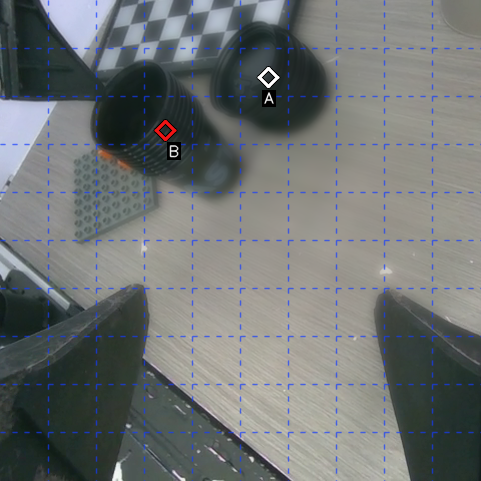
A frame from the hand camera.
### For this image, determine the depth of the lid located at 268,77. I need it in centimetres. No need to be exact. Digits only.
39

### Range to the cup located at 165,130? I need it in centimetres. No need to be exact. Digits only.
35

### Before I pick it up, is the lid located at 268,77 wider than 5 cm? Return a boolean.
true

